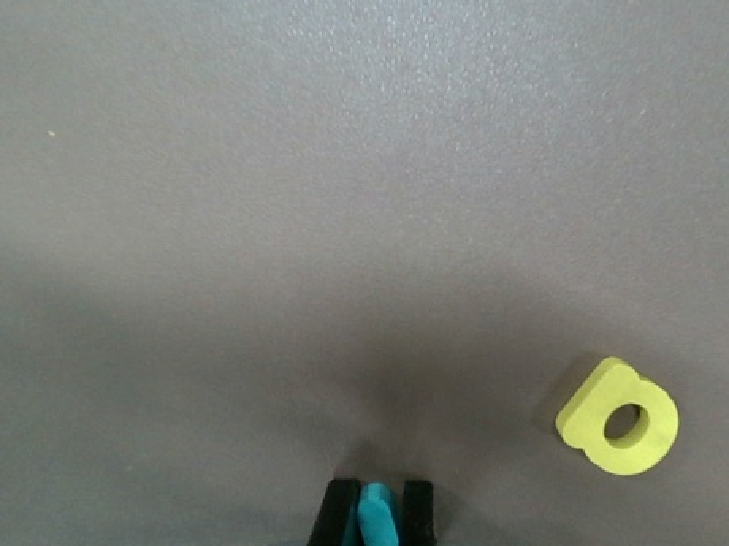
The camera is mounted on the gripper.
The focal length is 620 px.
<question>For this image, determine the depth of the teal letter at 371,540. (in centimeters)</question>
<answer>About 14.5cm.</answer>
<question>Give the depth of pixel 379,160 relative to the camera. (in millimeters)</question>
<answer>About 143mm.</answer>
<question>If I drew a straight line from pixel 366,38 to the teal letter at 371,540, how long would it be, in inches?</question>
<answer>About 4.6in.</answer>
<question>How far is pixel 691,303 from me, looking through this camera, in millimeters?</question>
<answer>About 141mm.</answer>
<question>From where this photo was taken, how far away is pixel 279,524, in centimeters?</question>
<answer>About 15.7cm.</answer>
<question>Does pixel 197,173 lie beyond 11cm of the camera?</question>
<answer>Yes.</answer>
